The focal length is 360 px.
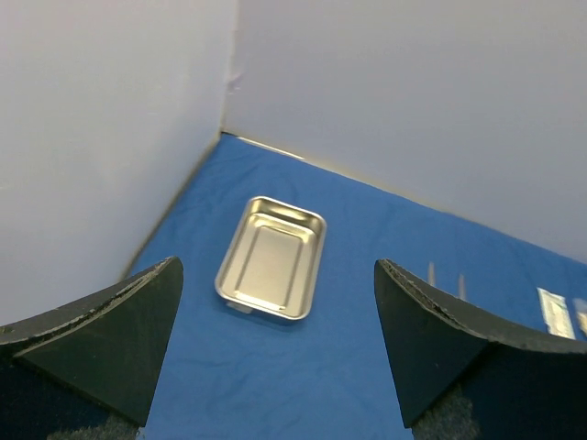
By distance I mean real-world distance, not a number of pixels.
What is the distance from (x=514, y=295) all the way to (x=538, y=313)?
58mm

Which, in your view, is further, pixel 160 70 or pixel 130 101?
pixel 160 70

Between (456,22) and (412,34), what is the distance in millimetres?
73

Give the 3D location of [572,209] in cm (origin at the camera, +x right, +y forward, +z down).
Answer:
(64.7, 82.0, -3.4)

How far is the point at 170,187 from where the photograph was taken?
0.671m

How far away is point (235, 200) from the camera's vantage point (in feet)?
2.478

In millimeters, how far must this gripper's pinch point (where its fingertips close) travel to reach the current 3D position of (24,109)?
268

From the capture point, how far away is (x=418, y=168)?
84.3 centimetres

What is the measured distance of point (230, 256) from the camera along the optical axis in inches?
25.77

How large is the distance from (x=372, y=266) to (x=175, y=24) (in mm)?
537

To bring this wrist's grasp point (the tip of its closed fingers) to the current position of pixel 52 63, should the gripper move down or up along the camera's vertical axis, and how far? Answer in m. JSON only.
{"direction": "up", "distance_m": 0.149}

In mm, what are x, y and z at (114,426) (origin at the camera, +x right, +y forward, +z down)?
(-46, 93, 53)

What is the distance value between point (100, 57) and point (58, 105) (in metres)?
0.070

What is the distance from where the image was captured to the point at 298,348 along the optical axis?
0.582 meters

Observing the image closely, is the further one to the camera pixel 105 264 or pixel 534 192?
pixel 534 192

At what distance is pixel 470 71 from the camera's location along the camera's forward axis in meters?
0.667

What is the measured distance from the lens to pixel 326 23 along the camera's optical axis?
0.672 m

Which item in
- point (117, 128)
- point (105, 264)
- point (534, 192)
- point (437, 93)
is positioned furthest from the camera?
point (534, 192)

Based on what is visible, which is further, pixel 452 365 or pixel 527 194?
pixel 527 194

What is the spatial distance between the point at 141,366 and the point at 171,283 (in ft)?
0.110

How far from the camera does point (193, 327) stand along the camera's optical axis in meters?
0.562

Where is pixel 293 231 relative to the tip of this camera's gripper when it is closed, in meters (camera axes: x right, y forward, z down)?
(0.008, 0.586, -0.002)

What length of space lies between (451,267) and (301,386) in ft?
1.426

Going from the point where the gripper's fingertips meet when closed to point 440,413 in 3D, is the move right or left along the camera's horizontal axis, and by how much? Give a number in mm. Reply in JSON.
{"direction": "right", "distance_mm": 40}

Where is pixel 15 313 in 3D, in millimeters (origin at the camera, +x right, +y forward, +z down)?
(-277, 357, 90)

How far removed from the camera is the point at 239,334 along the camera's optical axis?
57.4 cm

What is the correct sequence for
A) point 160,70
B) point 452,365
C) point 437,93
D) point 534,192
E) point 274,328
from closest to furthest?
point 452,365 < point 160,70 < point 274,328 < point 437,93 < point 534,192
